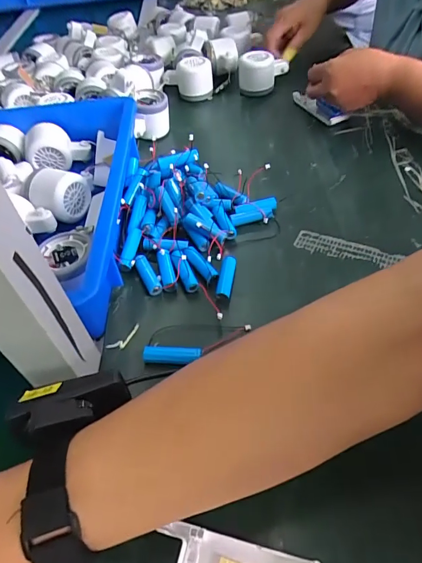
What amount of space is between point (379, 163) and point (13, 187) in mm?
453

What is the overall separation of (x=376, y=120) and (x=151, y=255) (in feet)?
1.332

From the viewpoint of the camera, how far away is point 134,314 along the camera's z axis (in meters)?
0.376

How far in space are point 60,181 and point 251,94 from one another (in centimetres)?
38.5

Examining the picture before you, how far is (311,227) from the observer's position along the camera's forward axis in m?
0.446

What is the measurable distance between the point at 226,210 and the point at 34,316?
28.3 cm

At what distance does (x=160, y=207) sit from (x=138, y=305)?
0.128 metres

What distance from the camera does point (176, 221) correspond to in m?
0.444

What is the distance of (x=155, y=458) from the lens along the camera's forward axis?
20.0 centimetres

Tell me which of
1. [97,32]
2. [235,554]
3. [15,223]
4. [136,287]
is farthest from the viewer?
[97,32]

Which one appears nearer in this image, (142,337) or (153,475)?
(153,475)

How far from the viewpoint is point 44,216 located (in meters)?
0.433

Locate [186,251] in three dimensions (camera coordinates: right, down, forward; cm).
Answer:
(-2.5, -3.1, 41.5)

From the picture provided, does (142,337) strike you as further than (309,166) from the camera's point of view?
No

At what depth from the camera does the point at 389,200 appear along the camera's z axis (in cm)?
46.8

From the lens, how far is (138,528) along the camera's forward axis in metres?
0.199

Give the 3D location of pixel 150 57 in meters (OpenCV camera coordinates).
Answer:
(-0.108, -0.397, 0.706)

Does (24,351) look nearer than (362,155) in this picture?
Yes

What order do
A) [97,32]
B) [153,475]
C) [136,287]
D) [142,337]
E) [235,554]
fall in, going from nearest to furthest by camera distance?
[153,475], [235,554], [142,337], [136,287], [97,32]

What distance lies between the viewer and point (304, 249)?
0.427 m

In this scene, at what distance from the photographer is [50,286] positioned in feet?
0.833

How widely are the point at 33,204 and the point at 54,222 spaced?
37mm

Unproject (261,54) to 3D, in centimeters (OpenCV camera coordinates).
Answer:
(8.1, -36.4, 63.8)
